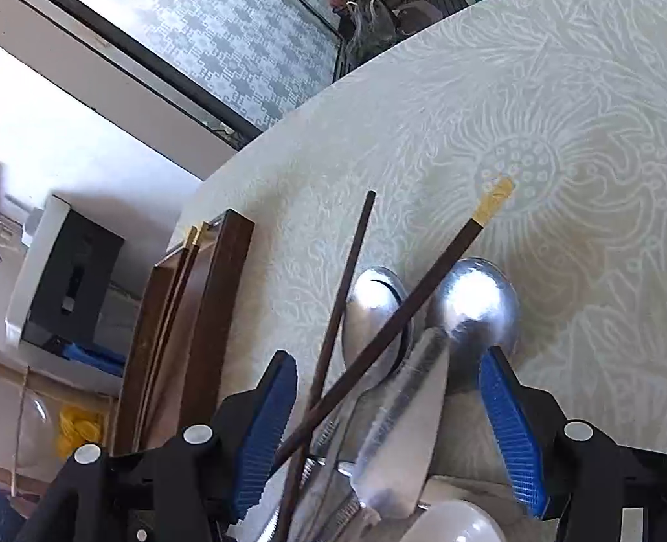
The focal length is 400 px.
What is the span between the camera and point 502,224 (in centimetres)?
16.6

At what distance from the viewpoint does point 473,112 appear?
0.208 metres

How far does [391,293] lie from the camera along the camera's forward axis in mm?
167

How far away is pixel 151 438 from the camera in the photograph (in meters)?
0.322

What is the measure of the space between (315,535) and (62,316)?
953mm

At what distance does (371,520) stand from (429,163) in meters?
0.189

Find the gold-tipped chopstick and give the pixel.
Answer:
(440, 262)

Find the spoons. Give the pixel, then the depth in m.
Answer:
[476, 307], 0.135 m

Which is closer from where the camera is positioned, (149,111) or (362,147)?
(362,147)

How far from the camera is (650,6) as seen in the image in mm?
135

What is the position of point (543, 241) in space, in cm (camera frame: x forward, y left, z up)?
(14.8, -8.6, 1.2)

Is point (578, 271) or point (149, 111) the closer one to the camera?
point (578, 271)

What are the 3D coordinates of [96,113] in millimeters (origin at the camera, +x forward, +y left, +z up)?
(623, 466, 289)

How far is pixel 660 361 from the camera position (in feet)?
0.315

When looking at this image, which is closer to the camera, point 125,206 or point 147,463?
point 147,463

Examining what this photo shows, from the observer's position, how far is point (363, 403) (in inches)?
7.18

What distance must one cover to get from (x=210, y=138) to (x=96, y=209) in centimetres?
37.2

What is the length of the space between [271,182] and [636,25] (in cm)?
31.6

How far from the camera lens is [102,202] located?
870 mm
